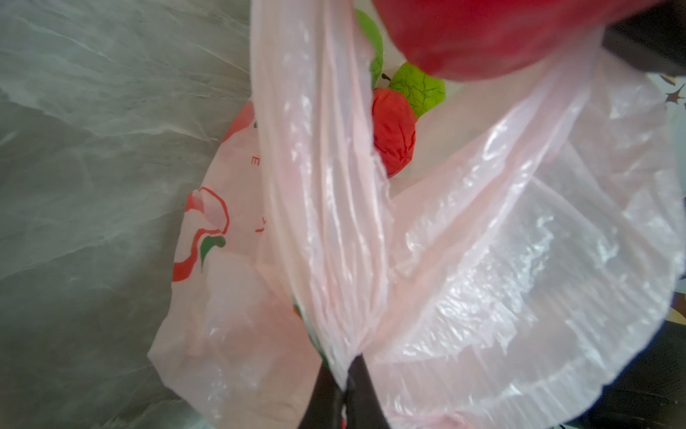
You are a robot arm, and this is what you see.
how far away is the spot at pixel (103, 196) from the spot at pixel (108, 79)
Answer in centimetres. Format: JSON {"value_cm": 7.5}
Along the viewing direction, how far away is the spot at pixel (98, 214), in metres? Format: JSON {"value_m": 0.133}
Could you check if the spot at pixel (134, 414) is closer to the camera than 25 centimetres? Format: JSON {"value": true}
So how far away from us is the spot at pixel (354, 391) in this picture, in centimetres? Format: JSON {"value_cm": 6.6}
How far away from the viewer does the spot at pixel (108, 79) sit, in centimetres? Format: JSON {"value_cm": 15.4}
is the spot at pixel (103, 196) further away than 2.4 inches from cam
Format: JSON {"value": true}
